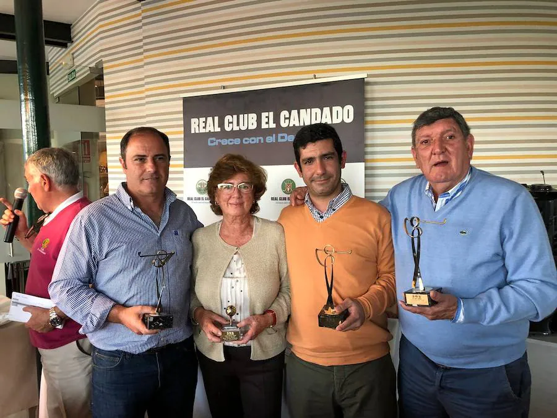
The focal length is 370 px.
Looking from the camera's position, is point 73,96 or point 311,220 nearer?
point 311,220

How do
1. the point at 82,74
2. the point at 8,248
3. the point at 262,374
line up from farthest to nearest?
the point at 82,74 > the point at 8,248 > the point at 262,374

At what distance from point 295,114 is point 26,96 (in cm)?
305

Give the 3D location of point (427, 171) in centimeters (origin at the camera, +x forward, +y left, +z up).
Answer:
(180, -73, 18)

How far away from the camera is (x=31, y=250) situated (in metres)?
2.62

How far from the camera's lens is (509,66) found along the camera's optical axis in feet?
12.5

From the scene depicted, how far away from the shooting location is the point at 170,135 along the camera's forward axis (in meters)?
5.22

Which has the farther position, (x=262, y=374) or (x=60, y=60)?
(x=60, y=60)

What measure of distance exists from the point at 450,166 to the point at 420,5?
2970 mm

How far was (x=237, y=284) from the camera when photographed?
6.60ft

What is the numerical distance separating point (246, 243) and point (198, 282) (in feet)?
1.14

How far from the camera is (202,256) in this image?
6.95 feet

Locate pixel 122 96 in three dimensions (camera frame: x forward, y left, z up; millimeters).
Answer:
(5773, 2451, 1764)

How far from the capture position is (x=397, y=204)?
2.03 metres

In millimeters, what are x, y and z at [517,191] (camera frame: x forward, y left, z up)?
(1682, -1094, 79)

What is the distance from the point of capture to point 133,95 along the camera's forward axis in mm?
5656

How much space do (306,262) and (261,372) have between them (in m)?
0.66

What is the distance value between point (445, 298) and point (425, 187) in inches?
24.9

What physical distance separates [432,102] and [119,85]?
4.63m

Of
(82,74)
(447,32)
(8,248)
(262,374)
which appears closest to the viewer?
(262,374)

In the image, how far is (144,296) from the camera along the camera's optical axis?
1.90 m

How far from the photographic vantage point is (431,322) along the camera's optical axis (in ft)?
5.91

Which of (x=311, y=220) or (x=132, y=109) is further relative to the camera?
(x=132, y=109)
